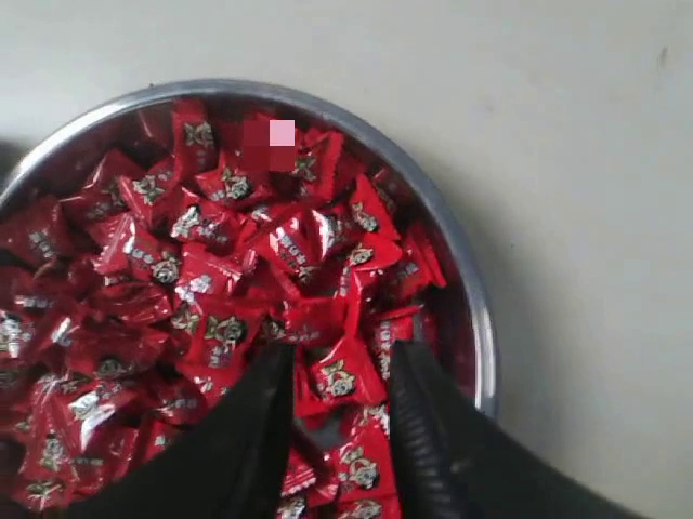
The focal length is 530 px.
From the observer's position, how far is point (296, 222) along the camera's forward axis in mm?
234

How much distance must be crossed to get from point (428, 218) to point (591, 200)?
0.082 metres

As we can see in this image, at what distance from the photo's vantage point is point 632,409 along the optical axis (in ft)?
0.735

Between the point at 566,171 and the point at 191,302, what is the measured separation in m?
0.177

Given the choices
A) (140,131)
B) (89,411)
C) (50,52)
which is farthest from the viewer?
(50,52)

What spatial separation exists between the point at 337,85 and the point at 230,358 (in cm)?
14.0

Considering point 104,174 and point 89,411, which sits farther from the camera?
point 104,174

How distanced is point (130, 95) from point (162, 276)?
0.081 m

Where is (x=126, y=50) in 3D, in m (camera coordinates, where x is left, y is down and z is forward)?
(0.115, -0.098, 0.283)

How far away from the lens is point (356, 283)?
22.0cm

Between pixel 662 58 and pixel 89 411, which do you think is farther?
pixel 662 58

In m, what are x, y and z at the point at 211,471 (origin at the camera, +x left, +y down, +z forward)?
(0.017, 0.030, 0.068)

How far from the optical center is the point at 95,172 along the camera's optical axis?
0.248 meters

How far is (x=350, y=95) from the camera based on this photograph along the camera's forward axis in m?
0.264

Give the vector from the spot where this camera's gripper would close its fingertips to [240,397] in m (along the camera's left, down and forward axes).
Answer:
(0.017, -0.005, -0.031)

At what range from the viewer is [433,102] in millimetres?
259

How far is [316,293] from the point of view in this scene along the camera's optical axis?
238mm

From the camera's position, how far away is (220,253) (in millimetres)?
242

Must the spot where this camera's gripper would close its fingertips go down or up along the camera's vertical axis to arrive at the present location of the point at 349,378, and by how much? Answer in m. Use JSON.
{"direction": "down", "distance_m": 0.027}

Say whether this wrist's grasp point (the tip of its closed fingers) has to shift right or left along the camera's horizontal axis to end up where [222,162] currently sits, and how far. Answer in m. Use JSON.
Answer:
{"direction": "left", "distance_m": 0.051}

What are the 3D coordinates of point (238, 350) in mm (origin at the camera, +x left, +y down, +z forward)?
(43, 47, 221)

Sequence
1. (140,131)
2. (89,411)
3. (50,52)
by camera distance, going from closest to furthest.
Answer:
(89,411) < (140,131) < (50,52)

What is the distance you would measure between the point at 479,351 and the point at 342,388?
5.9 cm

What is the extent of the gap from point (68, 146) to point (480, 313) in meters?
0.190

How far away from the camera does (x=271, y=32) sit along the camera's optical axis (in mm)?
275

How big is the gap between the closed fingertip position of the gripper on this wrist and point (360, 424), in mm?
111
